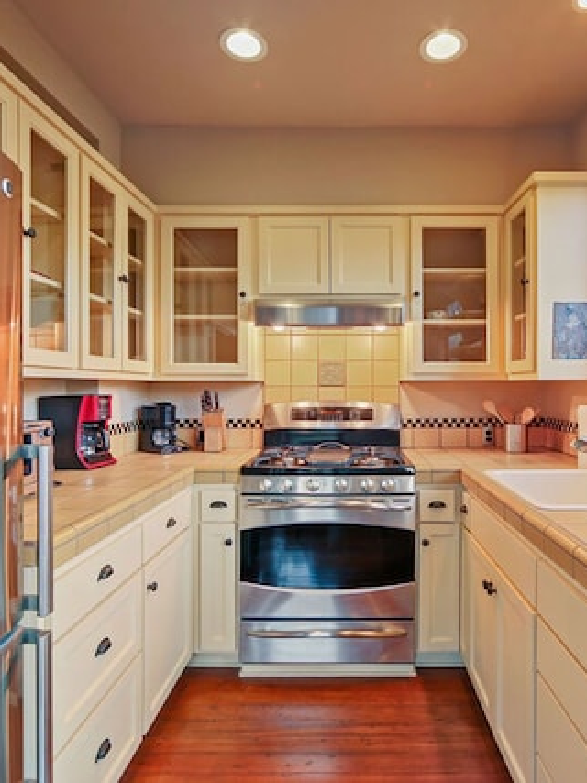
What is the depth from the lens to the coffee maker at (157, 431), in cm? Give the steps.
Edges: (158, 402), (158, 454)
True span across the view: about 26.7 cm
Span in the image = 454 - 402 = 52 px
Focal length: about 500 px
Distance from the camera = focal length * true span / span in the image = 500 * 26.7 / 52 = 256.7 cm
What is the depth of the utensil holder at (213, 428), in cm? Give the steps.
Edges: (212, 410), (215, 452)
True span across the view: about 22.0 cm
Span in the image = sqrt((215 - 212)^2 + (452 - 410)^2) = 42 px
Distance from the camera = focal length * true span / span in the image = 500 * 22.0 / 42 = 261.9 cm
